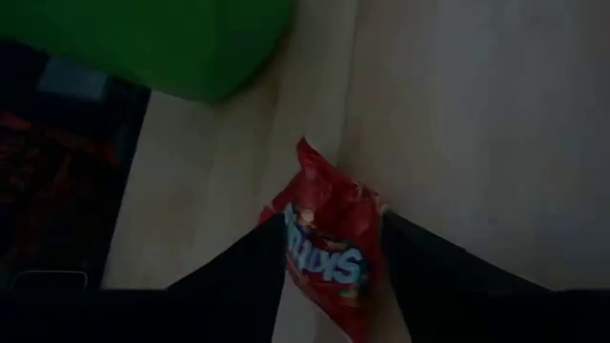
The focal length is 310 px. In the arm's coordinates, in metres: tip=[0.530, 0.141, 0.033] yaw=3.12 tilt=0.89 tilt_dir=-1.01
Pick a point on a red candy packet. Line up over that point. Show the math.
Red candy packet: at (331, 208)
Going straight down, the gripper lands at: (358, 232)
Error right in the picture ≈ -0.010 m
Error up in the picture ≈ 0.010 m
Picture right, in the arm's axes = (cos(yaw), sin(yaw)) = (cos(3.12), sin(3.12)) = (-1.000, 0.022)
Picture up, in the arm's axes = (-sin(yaw), cos(yaw)) = (-0.022, -1.000)
Move = error right · picture right + error up · picture up = -0.010 · (-1.000, 0.022) + 0.010 · (-0.022, -1.000) = (0.010, -0.010) m
New position = tip + move = (0.530, 0.141) + (0.010, -0.010) = (0.540, 0.131) m
Distance to move = √(0.010² + (-0.010)²) = 0.014 m
Lined up already (within 0.02 m)? 0.014 < 0.02, so yes
